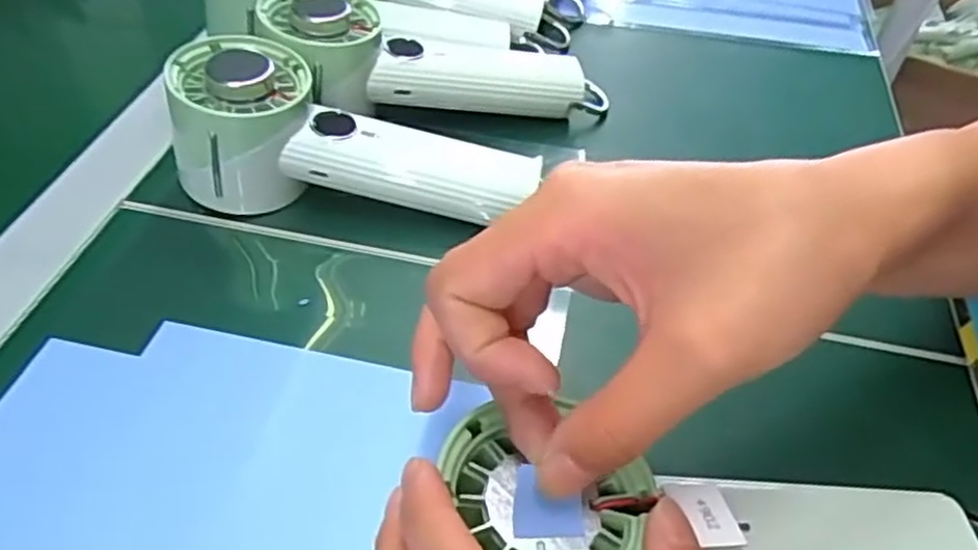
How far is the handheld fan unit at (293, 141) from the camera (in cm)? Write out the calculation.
Opposite edges: (171, 143), (542, 157)
True span ≈ 17.7 cm
Apparent span = √((542 − 171)² + (157 − 143)²) = 371 px
Focal length ≈ 750 px
Distance = focal length × true span ÷ apparent span = 750 × 17.7 ÷ 371 = 35.8 cm
